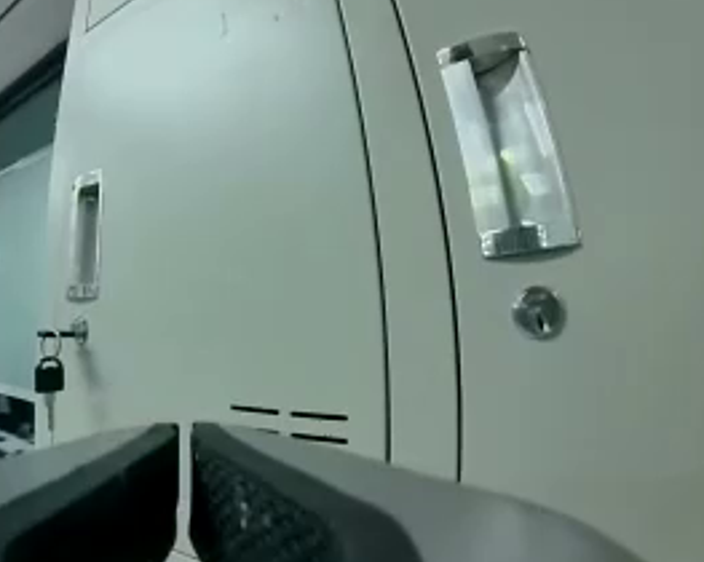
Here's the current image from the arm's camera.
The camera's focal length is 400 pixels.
The direct distance between the small padlock at x=44, y=373 and the handle at x=504, y=151 works out to 0.309m.
Relative to the handle at x=504, y=151, the small padlock at x=44, y=373 is further back by 0.037m.
Relative to the camera, pixel x=52, y=121 sits at a depth of 1.505m.
From where the picture was taken, pixel x=186, y=4 is about 0.259m away.
Pixel x=255, y=413 lies at roughly 0.213m from the camera.
Between pixel x=137, y=100 and pixel x=210, y=268, the one that comes first in depth is pixel x=210, y=268.
